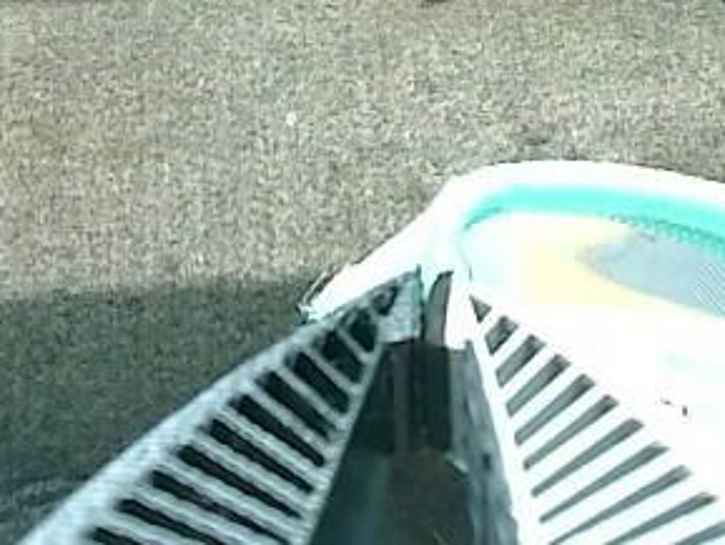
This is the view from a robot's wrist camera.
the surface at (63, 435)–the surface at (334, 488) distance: 0.200 m.
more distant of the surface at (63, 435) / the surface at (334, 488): The surface at (63, 435).
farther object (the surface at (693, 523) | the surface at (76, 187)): The surface at (76, 187).
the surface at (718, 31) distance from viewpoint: 0.290 m.
